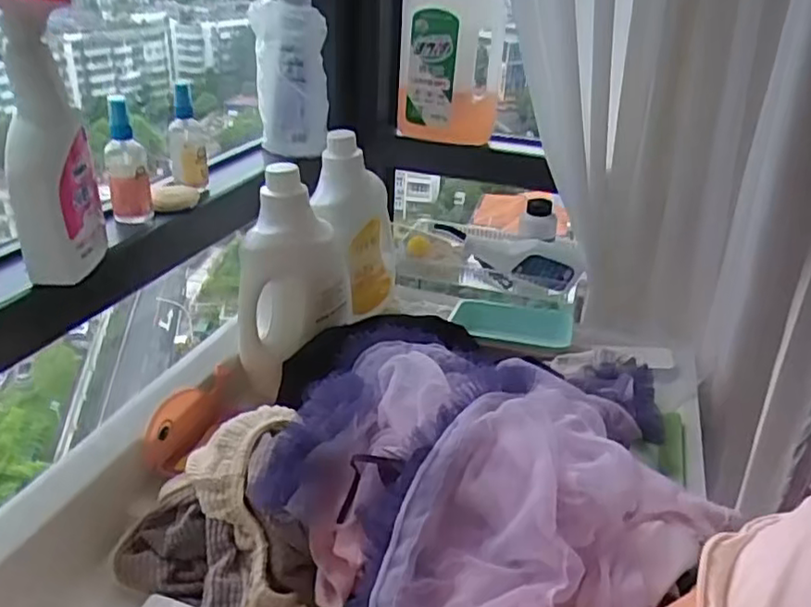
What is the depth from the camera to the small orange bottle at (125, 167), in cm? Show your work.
Edge pixels: (118, 94), (132, 224)
True span across the line of sight ≈ 14.1 cm
Span in pixels = √((132 - 118)² + (224 - 94)²) = 131 px
Focal length ≈ 660 px
Distance from the camera = focal length × true span / span in pixels = 660 × 14.1 / 131 = 71.0 cm
